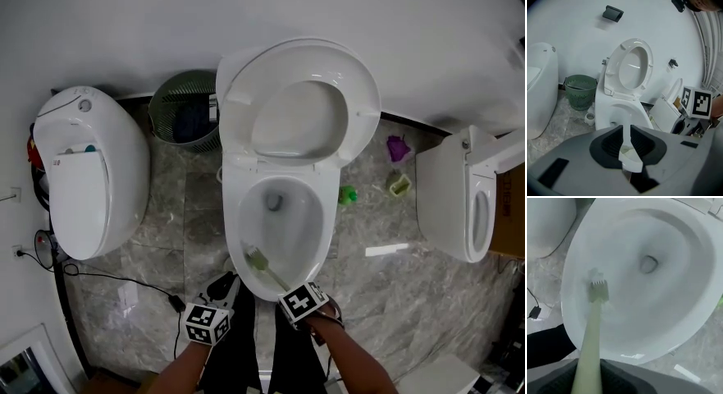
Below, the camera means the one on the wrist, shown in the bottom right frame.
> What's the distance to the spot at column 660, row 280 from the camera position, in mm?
Roughly 411mm.
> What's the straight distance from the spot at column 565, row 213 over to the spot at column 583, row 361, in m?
Approximately 0.842m.
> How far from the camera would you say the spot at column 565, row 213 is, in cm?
The camera is 55.7cm from the spot at column 565, row 213.
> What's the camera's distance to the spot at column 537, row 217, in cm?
That's 39.2cm.
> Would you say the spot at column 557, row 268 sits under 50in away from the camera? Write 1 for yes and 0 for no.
1
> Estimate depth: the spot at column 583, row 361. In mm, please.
It's roughly 83mm from the lens.
